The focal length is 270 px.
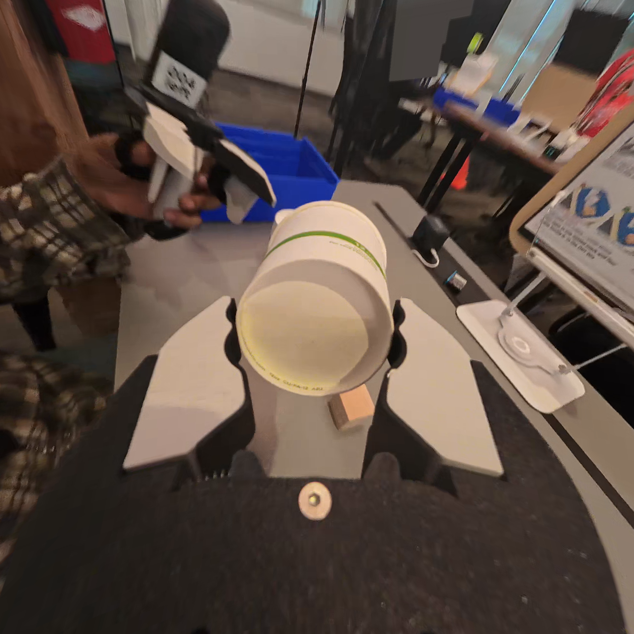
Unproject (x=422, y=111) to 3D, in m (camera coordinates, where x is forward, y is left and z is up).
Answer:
(2.374, -0.938, 1.831)

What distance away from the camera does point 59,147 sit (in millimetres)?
541

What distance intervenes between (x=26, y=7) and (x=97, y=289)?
23.72 inches

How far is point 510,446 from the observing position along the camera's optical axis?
63mm

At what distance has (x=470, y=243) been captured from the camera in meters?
2.433

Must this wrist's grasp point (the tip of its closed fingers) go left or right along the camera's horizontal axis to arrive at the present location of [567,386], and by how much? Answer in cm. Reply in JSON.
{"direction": "right", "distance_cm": 45.0}

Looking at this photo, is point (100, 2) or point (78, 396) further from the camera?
point (100, 2)

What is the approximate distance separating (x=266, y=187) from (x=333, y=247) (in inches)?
6.28

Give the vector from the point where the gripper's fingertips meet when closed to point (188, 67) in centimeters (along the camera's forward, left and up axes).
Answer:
(9.6, 11.6, 21.5)

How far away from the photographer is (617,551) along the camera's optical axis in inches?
12.72

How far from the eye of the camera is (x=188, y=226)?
0.917ft

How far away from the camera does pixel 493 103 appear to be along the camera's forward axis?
188.3 cm

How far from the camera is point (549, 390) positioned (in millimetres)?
463

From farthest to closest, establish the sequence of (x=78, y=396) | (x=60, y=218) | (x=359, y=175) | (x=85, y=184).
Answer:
(x=359, y=175), (x=78, y=396), (x=60, y=218), (x=85, y=184)

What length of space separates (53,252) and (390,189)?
0.833 metres

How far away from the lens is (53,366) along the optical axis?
1.303ft

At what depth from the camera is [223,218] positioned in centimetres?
51.7

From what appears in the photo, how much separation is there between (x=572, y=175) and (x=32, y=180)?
0.691 metres

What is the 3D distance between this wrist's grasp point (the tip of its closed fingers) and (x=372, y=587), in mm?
116

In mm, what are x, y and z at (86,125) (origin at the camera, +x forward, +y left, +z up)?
(1645, 1425, 1184)

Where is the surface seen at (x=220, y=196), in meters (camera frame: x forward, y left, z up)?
(0.270, 0.098, 0.122)

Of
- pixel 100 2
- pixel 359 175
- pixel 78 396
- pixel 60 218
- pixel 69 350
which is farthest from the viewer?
pixel 359 175

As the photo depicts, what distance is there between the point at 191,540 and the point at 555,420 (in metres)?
0.573

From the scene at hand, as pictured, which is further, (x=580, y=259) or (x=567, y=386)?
(x=567, y=386)

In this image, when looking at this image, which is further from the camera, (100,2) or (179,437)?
(100,2)

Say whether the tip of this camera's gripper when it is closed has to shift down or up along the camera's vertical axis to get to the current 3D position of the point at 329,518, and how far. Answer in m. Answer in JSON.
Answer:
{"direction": "down", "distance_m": 0.045}

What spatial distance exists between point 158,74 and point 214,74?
4.775 metres
